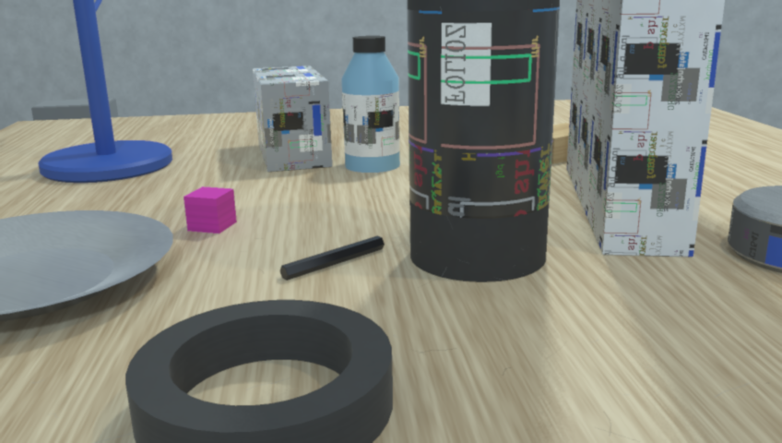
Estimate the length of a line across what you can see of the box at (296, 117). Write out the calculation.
Actual size ≈ 6.9 cm
Opposite edges: (257, 120), (329, 115)
Apparent size = √((329 - 257)² + (120 - 115)²) = 72 px
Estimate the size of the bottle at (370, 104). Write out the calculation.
Actual size ≈ 12.3 cm
Opposite edges: (368, 36), (373, 172)
Apparent size = √((373 - 368)² + (172 - 36)²) = 136 px
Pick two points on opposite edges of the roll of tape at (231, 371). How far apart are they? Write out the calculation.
Actual size ≈ 10.8 cm
Opposite edges: (126, 371), (392, 371)
Apparent size = 392 - 126 = 266 px
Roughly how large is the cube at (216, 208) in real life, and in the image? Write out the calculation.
Actual size ≈ 3.6 cm
Opposite edges: (185, 212), (235, 207)
Apparent size = √((235 - 185)² + (212 - 207)²) = 50 px
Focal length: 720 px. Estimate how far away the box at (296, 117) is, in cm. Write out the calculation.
Depth = focal length × actual size / apparent size = 720 × 6.9 / 72 = 69.0 cm
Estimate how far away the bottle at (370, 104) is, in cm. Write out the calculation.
Depth = focal length × actual size / apparent size = 720 × 12.3 / 136 = 65.1 cm
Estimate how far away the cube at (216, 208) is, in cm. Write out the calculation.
Depth = focal length × actual size / apparent size = 720 × 3.6 / 50 = 51.8 cm
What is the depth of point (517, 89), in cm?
39.7
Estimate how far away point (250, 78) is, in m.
2.986
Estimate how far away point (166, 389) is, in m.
0.281
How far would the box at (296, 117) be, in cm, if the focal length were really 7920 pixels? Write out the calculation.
Depth = focal length × actual size / apparent size = 7920 × 6.9 / 72 = 759.0 cm
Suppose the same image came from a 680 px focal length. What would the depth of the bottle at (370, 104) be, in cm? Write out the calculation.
Depth = focal length × actual size / apparent size = 680 × 12.3 / 136 = 61.5 cm
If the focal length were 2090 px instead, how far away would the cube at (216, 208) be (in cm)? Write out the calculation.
Depth = focal length × actual size / apparent size = 2090 × 3.6 / 50 = 150.5 cm
